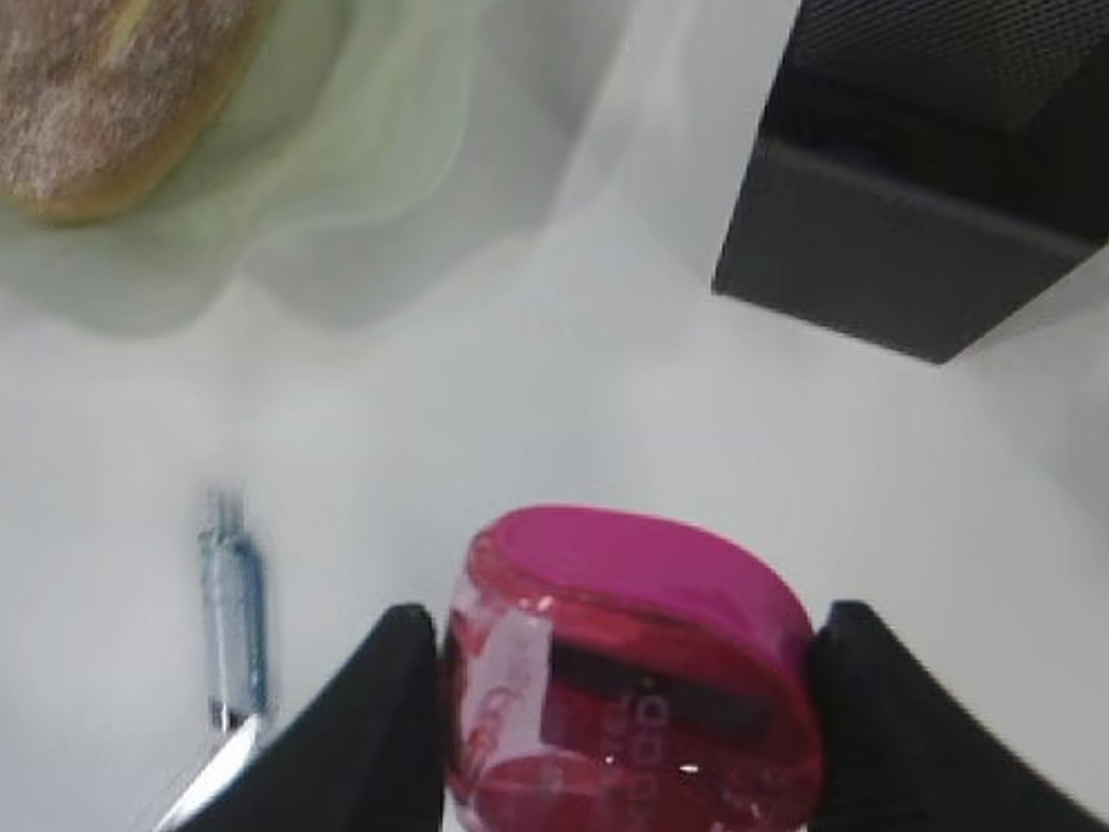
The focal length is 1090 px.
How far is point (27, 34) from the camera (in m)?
0.273
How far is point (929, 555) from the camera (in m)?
0.307
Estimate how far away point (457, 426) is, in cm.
31.4
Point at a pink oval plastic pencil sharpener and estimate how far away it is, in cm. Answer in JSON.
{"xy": [631, 694], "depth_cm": 10.5}
